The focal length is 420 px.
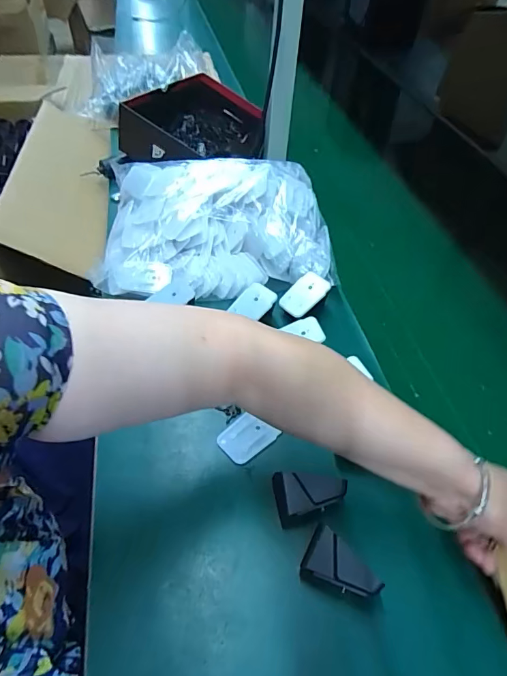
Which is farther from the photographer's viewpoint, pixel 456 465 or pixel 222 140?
pixel 222 140

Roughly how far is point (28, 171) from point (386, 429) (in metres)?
1.059

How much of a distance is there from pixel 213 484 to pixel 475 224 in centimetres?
102.4

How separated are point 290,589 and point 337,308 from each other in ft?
1.252

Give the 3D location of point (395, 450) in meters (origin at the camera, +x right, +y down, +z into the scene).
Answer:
(0.111, 0.088, 0.330)

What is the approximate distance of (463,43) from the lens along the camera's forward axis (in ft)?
4.559

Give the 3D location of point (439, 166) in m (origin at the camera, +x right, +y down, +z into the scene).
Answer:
(0.512, -0.471, 1.158)

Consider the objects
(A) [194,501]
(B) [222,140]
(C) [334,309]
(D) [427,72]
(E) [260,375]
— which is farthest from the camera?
(D) [427,72]

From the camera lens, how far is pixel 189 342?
0.946ft

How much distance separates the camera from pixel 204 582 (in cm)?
37.2

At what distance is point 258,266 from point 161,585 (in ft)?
1.400

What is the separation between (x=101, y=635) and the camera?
0.340 metres

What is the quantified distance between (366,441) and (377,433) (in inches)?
0.46

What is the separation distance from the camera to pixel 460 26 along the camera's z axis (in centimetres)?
132.3

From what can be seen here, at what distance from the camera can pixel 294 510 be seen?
1.277ft

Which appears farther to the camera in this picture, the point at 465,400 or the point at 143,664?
the point at 465,400

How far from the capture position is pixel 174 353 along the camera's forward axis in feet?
0.923

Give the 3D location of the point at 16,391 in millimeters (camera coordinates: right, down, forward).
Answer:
(-113, 25, 200)

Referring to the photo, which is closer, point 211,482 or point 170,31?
point 211,482

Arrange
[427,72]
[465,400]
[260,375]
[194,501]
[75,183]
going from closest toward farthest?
[260,375], [194,501], [465,400], [75,183], [427,72]

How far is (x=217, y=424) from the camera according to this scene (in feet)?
1.557

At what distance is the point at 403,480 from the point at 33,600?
280 mm

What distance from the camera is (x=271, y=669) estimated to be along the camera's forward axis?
13.22 inches
